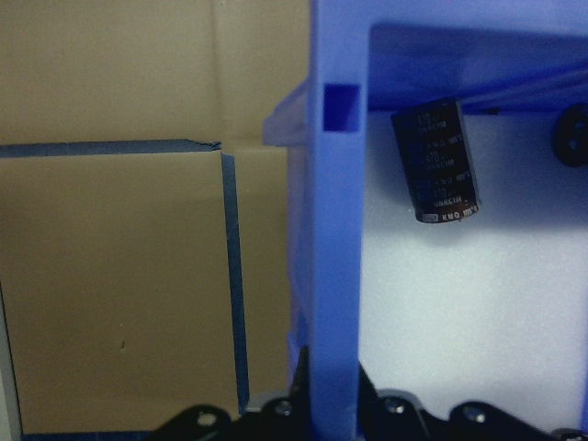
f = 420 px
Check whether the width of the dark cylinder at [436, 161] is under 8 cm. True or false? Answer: True.
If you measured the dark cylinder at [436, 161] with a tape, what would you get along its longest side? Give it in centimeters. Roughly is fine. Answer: 6 cm.
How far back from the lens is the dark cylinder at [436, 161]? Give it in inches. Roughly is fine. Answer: 9 in.
